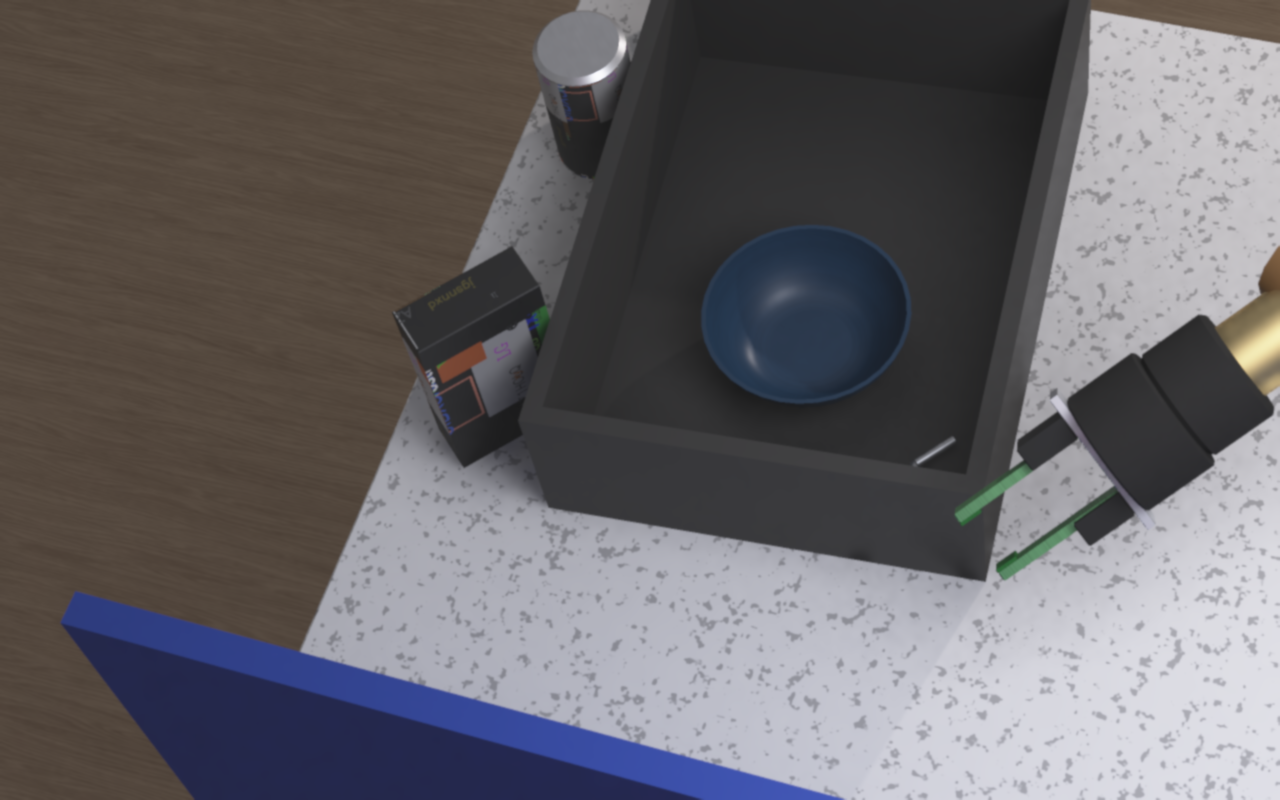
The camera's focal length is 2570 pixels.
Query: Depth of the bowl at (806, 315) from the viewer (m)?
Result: ~1.79 meters
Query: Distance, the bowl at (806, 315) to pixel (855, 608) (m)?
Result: ~0.23 meters
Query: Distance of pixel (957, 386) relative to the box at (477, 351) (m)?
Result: ~0.33 meters
